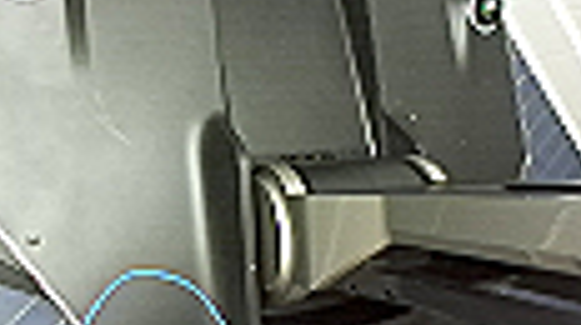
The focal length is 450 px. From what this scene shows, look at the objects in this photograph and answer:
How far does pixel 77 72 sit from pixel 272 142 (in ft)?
0.673

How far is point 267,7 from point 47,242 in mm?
355

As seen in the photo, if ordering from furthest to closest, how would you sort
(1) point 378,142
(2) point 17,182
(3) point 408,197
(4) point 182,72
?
(1) point 378,142 > (4) point 182,72 > (2) point 17,182 > (3) point 408,197

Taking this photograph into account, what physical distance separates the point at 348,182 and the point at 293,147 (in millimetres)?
125

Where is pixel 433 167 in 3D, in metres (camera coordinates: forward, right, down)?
(0.437, 0.134, 0.005)

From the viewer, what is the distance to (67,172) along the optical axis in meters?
0.364

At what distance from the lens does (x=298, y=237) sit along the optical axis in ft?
1.151

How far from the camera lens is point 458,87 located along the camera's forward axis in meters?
0.587

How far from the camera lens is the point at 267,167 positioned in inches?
15.60

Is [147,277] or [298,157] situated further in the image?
[298,157]

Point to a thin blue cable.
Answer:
[152,272]

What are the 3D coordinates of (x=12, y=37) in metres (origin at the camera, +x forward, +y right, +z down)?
(0.367, -0.233, -0.106)

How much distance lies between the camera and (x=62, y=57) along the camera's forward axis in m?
0.383

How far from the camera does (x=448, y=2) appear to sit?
60.2 centimetres

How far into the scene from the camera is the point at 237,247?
0.387 meters

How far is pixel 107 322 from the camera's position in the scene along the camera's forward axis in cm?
35.4

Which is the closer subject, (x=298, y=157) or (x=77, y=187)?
(x=77, y=187)

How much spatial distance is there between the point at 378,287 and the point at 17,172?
0.294 metres
